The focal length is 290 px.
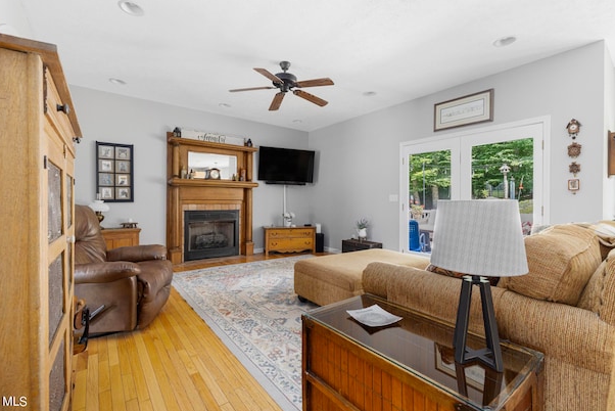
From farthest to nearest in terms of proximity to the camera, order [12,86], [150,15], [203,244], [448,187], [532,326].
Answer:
[203,244] → [448,187] → [150,15] → [532,326] → [12,86]

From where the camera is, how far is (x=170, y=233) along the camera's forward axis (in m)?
5.04

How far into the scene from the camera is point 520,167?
367 centimetres

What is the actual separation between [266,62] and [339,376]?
3384mm

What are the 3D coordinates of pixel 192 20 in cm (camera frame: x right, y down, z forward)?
(-107, -171, 266)

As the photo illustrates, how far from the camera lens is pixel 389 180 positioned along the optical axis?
204 inches

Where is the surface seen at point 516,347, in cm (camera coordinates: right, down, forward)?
(79, 53, 113)

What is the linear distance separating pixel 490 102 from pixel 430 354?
12.7 feet

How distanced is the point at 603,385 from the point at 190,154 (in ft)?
18.0

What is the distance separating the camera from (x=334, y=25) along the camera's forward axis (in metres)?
2.74

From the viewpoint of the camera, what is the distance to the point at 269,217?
6.32 meters

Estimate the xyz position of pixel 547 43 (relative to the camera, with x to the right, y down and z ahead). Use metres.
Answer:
(2.48, -1.68, 3.08)

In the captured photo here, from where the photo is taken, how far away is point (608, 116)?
3.18 metres

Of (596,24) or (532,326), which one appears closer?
(532,326)

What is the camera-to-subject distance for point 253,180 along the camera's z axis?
19.9ft

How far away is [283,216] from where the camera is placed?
6.42 metres

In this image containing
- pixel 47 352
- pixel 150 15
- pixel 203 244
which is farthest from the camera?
pixel 203 244

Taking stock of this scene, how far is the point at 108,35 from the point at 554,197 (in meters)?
5.11

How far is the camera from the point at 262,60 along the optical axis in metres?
3.45

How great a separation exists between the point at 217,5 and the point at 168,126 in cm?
311

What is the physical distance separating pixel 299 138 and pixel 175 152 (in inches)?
114

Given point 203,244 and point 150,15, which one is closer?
point 150,15

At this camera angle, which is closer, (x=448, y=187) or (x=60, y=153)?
(x=60, y=153)
